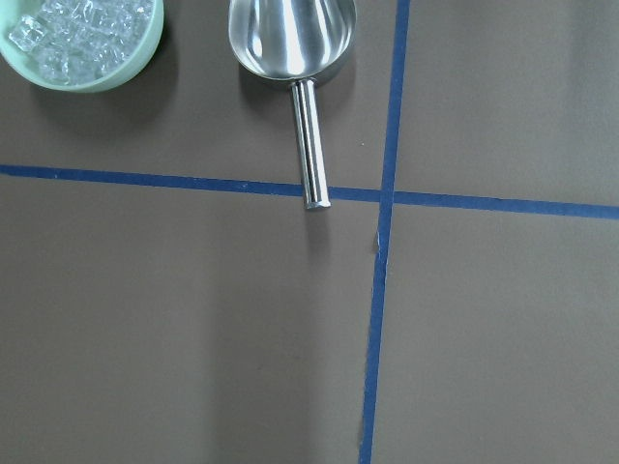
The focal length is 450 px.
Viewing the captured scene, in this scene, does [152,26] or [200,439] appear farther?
[200,439]

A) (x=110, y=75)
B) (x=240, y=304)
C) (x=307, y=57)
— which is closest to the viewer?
(x=110, y=75)

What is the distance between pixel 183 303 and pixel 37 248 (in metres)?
0.142

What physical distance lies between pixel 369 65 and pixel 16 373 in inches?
16.02

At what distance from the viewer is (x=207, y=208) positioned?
379mm

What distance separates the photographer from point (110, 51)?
351mm

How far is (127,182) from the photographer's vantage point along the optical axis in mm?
387

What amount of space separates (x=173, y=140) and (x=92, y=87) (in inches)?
2.88

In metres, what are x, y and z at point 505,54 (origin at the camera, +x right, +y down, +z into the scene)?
(0.154, -0.140, 0.354)

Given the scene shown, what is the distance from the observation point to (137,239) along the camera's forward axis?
385 mm

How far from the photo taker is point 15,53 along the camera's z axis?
13.70 inches

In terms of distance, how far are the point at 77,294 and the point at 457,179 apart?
13.27 inches

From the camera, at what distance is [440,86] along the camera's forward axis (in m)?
0.360

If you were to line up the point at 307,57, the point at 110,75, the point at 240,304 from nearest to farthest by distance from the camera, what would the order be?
the point at 110,75 < the point at 307,57 < the point at 240,304

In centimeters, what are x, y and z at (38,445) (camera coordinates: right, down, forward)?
(-24.1, 19.0, 39.3)

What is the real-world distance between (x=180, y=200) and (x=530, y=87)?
0.981ft

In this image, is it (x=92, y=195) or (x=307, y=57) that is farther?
(x=92, y=195)

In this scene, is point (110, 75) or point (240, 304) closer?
point (110, 75)

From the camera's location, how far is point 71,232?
39.2cm

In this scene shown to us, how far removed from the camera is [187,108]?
381mm

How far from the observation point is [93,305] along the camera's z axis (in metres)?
0.389

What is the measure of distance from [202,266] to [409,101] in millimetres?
219

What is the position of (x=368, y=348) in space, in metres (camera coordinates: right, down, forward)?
(0.047, 0.096, 0.364)
